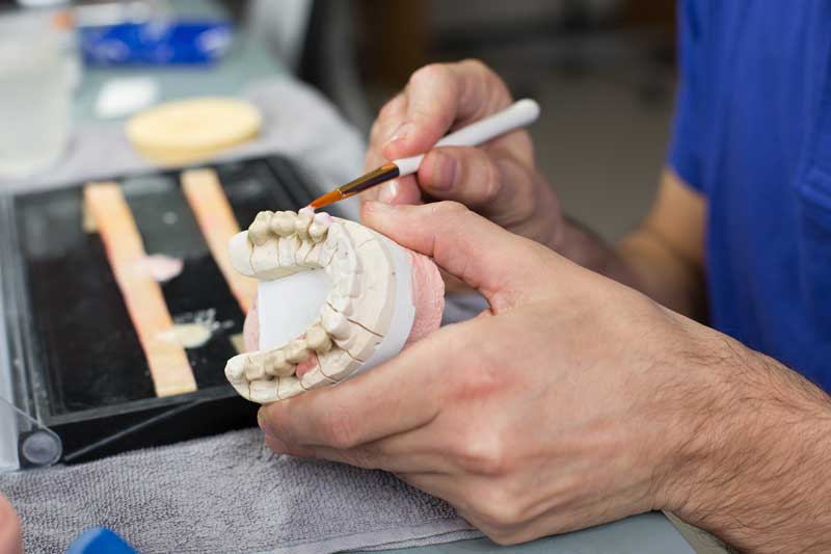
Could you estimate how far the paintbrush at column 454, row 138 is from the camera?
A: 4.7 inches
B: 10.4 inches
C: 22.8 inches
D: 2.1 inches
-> C
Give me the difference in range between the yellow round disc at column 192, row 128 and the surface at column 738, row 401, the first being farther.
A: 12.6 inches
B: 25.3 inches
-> A
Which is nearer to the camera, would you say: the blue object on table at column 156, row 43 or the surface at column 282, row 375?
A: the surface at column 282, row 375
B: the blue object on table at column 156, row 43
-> A
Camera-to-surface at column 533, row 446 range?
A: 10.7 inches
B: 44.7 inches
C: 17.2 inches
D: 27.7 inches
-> C
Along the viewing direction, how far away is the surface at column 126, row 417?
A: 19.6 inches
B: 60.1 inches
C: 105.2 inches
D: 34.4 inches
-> A
